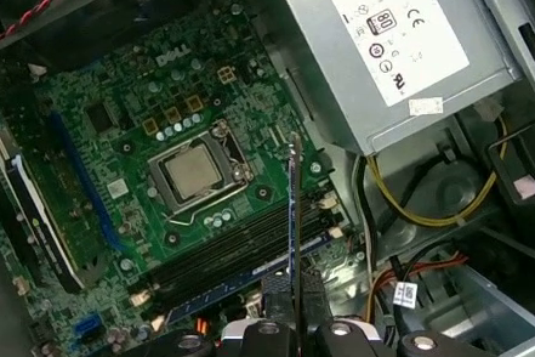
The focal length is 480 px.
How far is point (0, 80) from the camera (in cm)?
30.2
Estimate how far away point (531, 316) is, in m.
0.234
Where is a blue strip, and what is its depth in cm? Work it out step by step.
Position in the image: (106, 224)
Endpoints: (53, 111), (118, 250)
Size in the image = √((118 - 53)² + (250 - 111)²) = 153 px
Physical size ≈ 11.2 cm
Depth = focal length · physical size / size in the image = 480 · 11.2 / 153 = 35.1 cm
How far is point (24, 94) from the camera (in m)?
0.325
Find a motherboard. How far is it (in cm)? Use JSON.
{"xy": [125, 177], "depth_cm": 35.5}
